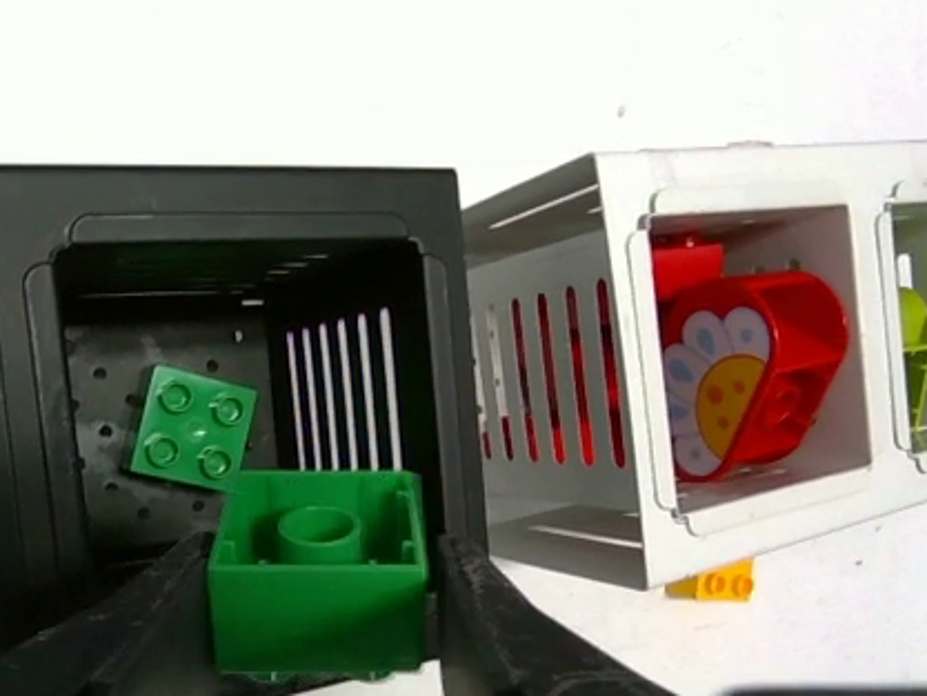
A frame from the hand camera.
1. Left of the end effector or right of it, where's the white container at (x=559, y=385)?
Right.
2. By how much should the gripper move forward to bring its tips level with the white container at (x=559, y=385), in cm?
9.3 cm.
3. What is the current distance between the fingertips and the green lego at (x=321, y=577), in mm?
13 mm.
